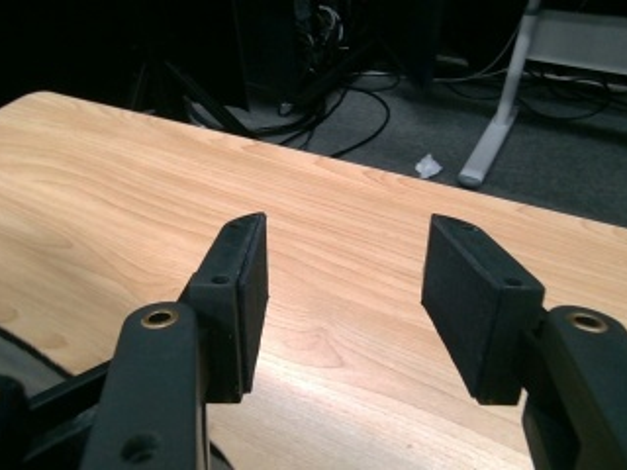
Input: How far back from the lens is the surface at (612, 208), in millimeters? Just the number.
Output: 1153
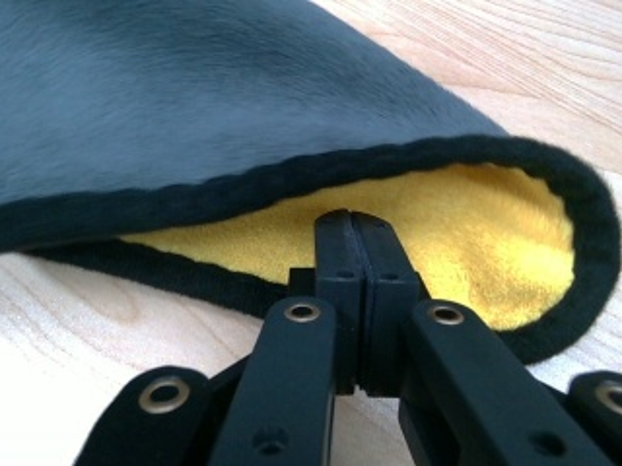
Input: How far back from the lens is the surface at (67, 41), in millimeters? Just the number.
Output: 130
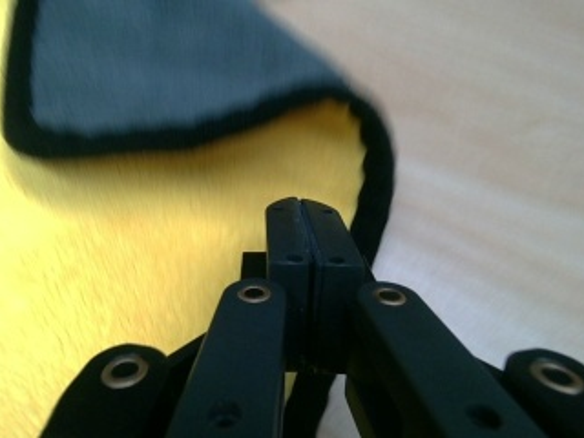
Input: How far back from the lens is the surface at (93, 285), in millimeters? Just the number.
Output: 108
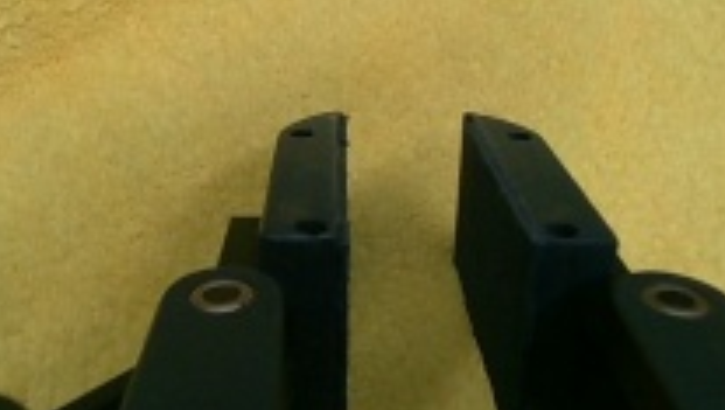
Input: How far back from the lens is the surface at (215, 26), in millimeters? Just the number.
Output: 119
